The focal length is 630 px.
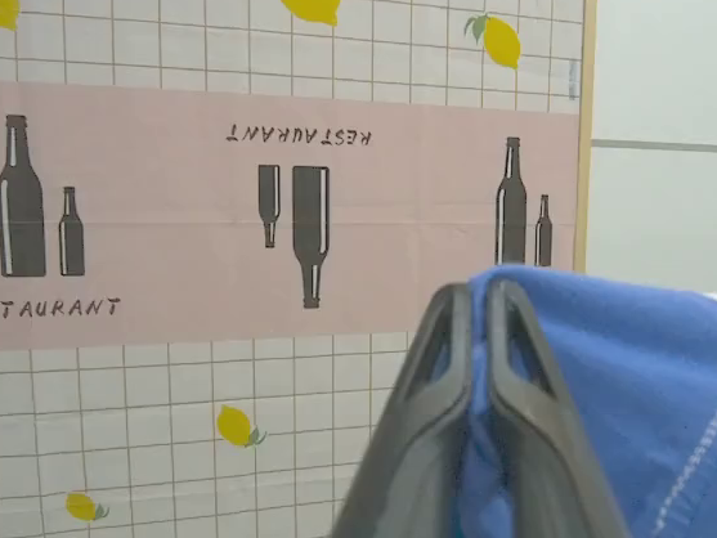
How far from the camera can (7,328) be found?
77.1cm

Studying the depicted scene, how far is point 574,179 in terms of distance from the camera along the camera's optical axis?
33.61 inches

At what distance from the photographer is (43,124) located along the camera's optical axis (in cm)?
74.8

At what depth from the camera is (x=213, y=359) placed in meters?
0.812

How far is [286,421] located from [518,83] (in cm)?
54.4

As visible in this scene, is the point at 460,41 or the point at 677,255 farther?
the point at 677,255

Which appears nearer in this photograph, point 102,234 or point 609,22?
point 102,234

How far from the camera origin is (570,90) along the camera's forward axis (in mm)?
842

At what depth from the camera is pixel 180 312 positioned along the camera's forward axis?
31.42 inches

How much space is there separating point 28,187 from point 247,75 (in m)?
0.273

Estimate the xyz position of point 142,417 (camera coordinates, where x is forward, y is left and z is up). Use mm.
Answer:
(809, 258, -180)

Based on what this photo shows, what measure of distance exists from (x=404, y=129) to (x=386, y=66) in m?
0.082

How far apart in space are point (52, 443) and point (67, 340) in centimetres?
12.6

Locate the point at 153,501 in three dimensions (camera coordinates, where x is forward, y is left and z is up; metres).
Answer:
(0.827, 0.250, -0.288)

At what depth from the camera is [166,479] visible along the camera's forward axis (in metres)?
0.825

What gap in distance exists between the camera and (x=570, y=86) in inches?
33.14

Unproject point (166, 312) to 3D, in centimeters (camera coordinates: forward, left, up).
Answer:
(79.5, 22.5, -5.1)

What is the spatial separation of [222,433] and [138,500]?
0.127 m

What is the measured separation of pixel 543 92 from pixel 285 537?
0.694 m

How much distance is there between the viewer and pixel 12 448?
79.3 centimetres
